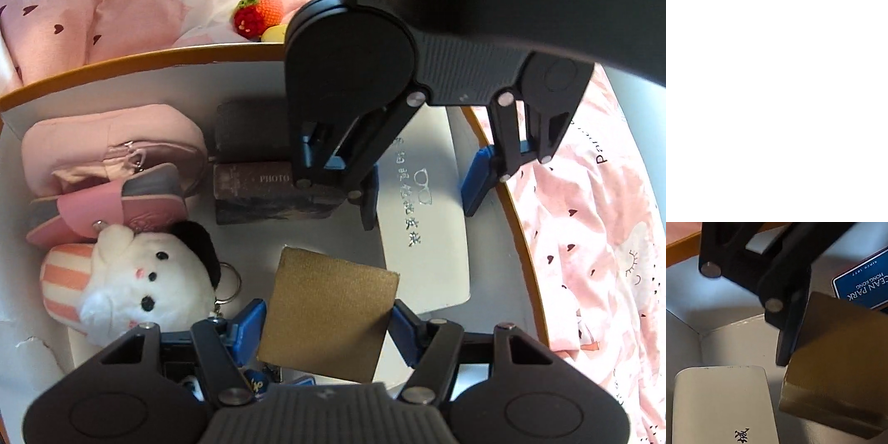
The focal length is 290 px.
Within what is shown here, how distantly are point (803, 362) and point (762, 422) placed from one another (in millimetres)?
40

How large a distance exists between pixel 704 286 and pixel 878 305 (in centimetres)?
11.8

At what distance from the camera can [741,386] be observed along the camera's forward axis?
166 mm

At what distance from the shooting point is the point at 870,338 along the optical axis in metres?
0.147

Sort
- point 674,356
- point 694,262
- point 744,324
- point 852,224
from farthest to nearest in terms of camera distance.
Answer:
point 744,324
point 674,356
point 694,262
point 852,224

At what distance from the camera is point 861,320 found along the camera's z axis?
153 millimetres

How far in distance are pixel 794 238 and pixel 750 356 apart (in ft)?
0.528

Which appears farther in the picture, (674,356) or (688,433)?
(674,356)

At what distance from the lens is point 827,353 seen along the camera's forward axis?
14.2 centimetres

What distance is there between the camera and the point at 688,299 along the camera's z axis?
0.208 m

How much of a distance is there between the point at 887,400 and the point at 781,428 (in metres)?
0.106

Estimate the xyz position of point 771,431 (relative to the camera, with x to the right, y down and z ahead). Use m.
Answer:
(-0.002, 0.051, 0.147)

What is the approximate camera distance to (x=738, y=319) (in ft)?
0.835

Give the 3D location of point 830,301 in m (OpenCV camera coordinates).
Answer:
(0.029, -0.018, 0.158)

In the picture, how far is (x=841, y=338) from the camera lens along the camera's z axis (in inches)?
5.75

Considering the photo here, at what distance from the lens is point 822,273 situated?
0.213 m

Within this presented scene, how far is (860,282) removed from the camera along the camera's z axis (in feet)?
0.638

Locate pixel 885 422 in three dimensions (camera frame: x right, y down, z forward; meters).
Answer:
(0.055, 0.041, 0.134)

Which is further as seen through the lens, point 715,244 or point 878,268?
point 878,268

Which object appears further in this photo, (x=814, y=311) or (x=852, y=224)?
(x=814, y=311)

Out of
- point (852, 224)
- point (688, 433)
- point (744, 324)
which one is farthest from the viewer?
point (744, 324)

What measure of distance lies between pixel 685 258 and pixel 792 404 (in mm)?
106
